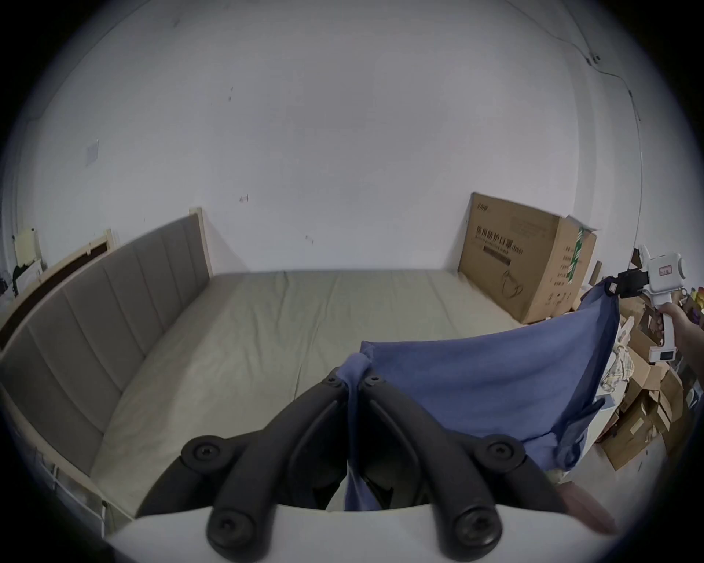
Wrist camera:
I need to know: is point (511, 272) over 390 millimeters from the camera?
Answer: Yep.
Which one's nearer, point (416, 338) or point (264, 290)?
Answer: Point (416, 338).
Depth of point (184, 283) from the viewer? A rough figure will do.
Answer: 732 millimeters.
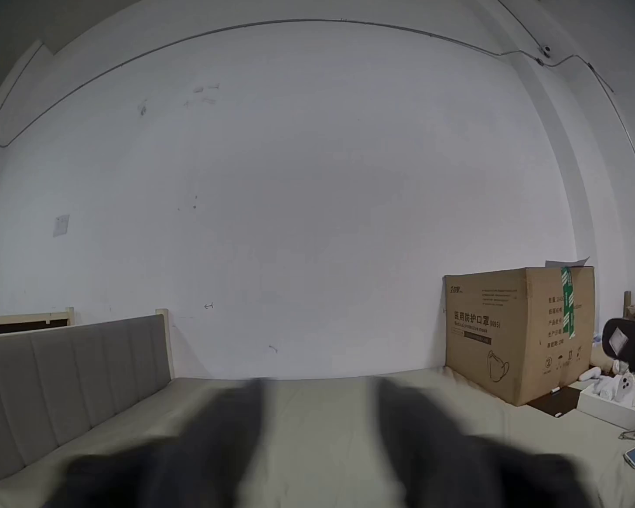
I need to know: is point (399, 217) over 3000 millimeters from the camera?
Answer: Nope.
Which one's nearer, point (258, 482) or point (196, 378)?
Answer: Point (258, 482).
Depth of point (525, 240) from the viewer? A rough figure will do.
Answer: 1303 millimeters.
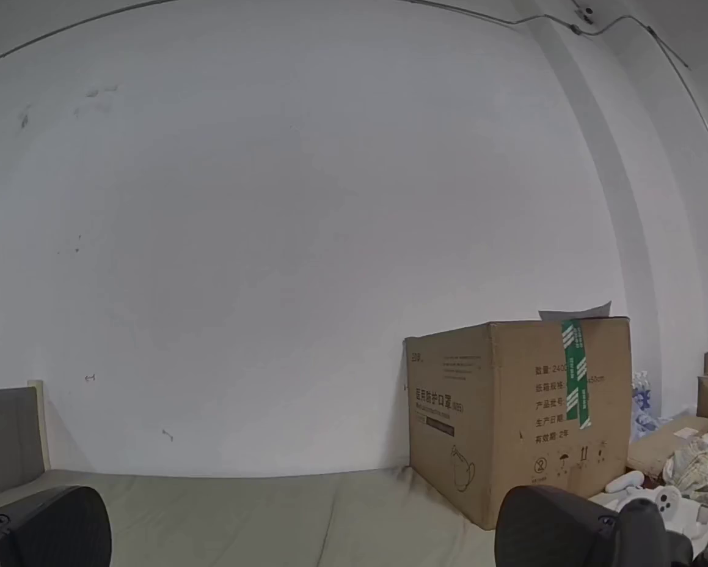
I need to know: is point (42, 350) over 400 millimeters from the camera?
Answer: Yep.
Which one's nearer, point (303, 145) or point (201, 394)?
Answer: Point (201, 394).
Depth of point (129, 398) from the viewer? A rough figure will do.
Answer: 1076 millimeters.
